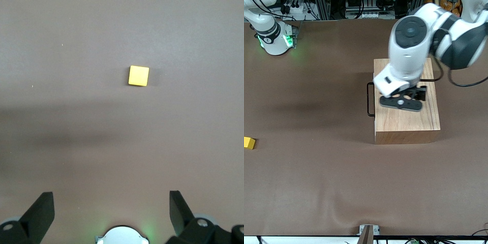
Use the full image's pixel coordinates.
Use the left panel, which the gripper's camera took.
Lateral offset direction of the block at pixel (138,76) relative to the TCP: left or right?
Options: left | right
right

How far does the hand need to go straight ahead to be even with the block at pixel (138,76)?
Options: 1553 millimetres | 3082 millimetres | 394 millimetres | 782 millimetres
394 millimetres

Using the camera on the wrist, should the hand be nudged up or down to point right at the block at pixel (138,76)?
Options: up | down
up

